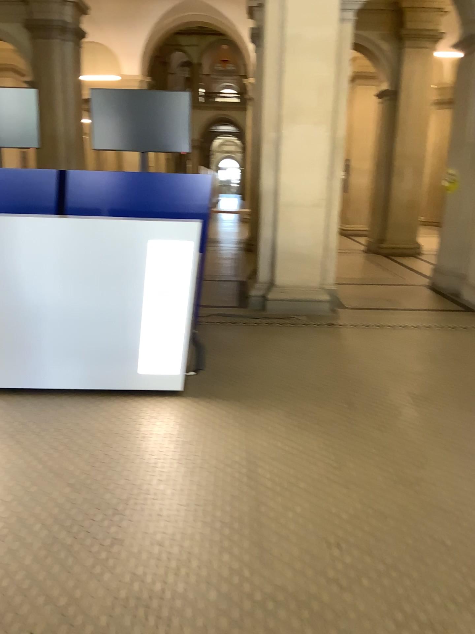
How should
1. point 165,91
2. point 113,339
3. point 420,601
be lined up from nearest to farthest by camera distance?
1. point 420,601
2. point 113,339
3. point 165,91

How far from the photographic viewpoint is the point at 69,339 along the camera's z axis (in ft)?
11.2

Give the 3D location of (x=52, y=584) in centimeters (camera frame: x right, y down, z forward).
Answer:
(-67, 96, 188)

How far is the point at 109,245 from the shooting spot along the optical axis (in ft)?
10.7

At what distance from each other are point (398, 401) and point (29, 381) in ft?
8.09

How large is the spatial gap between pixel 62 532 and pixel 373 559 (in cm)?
125

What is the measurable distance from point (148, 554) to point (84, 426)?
3.97 feet

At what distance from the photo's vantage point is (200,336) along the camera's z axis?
483 cm

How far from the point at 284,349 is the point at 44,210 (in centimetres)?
244

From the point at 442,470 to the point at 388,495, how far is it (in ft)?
1.40

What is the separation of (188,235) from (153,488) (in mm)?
1536

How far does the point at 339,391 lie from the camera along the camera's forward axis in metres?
3.68

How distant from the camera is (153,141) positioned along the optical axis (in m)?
4.85

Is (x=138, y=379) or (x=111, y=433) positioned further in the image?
(x=138, y=379)

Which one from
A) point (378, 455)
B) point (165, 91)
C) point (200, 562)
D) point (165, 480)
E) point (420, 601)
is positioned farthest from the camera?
point (165, 91)

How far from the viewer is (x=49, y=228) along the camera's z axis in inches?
127

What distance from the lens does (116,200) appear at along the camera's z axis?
15.6ft

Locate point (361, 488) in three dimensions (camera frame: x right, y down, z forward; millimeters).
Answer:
(586, 824, 2518)

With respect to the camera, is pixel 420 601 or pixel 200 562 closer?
pixel 420 601

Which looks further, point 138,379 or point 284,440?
point 138,379

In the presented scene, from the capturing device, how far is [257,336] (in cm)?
486

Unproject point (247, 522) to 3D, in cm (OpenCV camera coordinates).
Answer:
(4, 88, 224)

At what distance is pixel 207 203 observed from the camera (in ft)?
15.9
